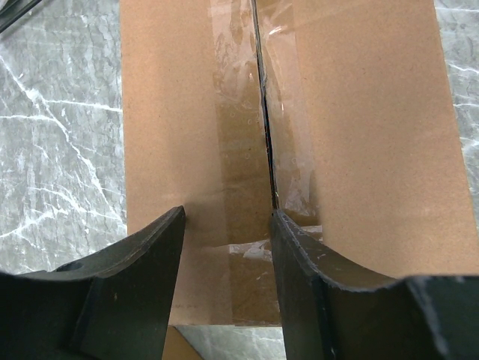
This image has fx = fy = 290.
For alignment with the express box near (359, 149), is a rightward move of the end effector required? Yep.
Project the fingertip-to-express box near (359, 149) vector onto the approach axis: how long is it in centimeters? 1.3
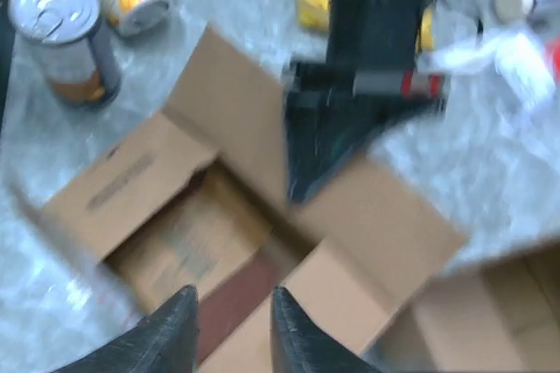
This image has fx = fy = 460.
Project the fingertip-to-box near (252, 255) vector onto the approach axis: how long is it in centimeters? 15.6
